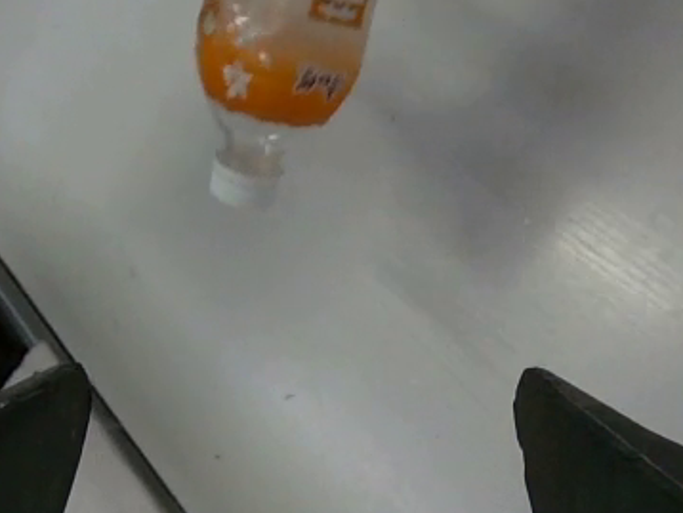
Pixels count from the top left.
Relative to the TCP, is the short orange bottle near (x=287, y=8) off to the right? no
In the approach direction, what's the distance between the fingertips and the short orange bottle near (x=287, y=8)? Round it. around 17 cm
